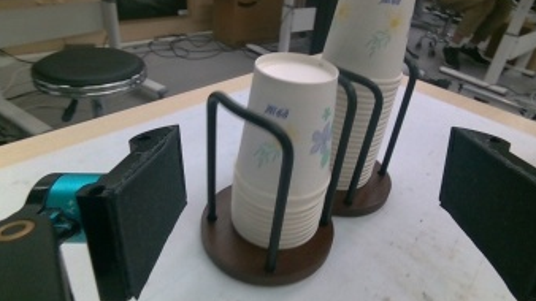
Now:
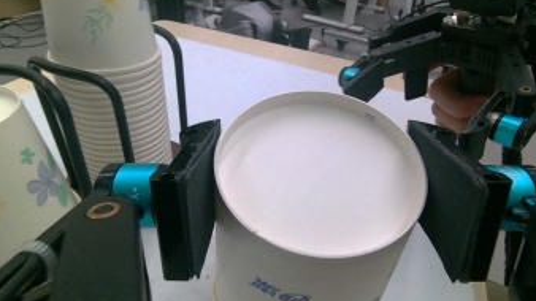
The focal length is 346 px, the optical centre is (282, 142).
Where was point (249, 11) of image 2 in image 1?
hidden
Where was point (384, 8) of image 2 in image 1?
[535, 73]
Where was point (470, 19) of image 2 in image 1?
out of view
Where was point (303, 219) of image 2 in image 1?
out of view
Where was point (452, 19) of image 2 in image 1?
out of view
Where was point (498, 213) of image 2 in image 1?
on the gripper
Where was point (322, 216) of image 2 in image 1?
out of view
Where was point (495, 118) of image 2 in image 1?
out of view
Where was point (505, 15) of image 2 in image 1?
out of view
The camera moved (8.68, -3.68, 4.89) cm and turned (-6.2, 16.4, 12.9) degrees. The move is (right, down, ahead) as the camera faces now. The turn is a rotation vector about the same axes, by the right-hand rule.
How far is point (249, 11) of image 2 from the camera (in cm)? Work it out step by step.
Same point in image 1: hidden, so can't triangulate
Estimated depth ≈ 197.3 cm
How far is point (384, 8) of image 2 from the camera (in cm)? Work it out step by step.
Same point in image 1: (535, 73)
Lens distortion: small
Corrected for the turn = (535, 73) rotated by (6.2, -16.4, -12.9) degrees = (390, 7)
Parallax in x = 390 - 384 = 6 px, too small to triangulate
Estimated depth ≈ 310.6 cm
